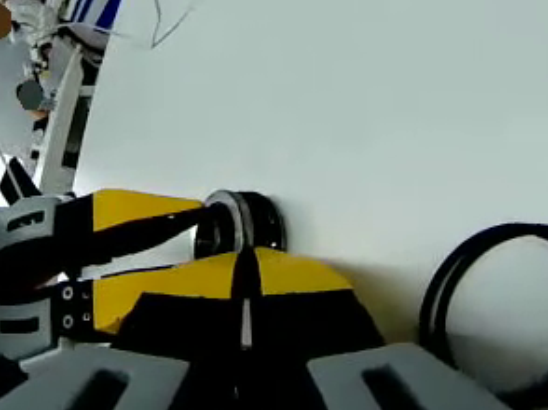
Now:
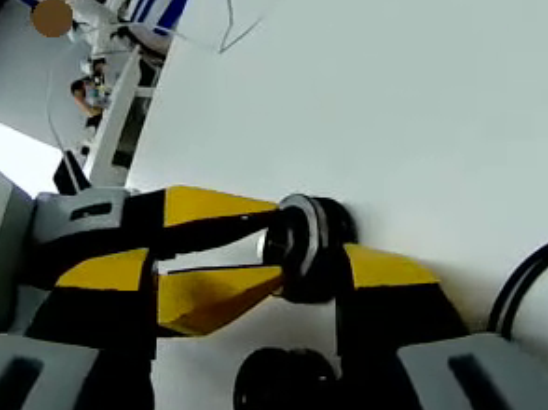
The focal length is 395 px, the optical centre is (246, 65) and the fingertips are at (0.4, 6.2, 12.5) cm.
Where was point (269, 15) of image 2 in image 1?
[197, 8]
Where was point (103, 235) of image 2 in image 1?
[39, 244]
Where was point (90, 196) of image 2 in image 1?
[24, 206]
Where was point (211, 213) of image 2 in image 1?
[138, 215]
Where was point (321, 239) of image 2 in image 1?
[246, 235]
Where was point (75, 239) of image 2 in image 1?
[13, 250]
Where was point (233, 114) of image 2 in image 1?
[167, 108]
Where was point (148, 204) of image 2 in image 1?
[77, 209]
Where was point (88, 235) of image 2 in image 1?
[25, 245]
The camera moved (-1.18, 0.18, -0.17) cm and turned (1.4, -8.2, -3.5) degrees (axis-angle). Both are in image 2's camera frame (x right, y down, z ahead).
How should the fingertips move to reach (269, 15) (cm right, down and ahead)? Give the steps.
Match in image 1: (197, 8)
Lens distortion: too large to triangulate
Estimated depth ≈ 32.8 cm
Right of the camera = (x − centre x) × depth ÷ focal length = (269 − 246) × 32.8 ÷ 395 = 1.9 cm
Down from the camera = (y − centre y) × depth ÷ focal length = (15 − 65) × 32.8 ÷ 395 = -4.2 cm
Offset = (right, down, depth) − fingertips = (1.9, -4.2, 32.8) − (0.4, 6.2, 12.5) = (1.5, -10.4, 20.3) cm
Would the fingertips close on that exact spot? no
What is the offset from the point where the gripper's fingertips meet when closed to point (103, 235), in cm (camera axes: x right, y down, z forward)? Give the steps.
Match in image 1: (39, 244)
Lens distortion: too large to triangulate
Estimated depth ≈ 15.5 cm
Right of the camera ≈ -6.3 cm
Down from the camera ≈ 7.5 cm
Offset = (right, down, depth) − fingertips = (-6.3, 7.5, 15.5) − (0.4, 6.2, 12.5) = (-6.7, 1.3, 3.0) cm
Would the fingertips close on that exact spot? no
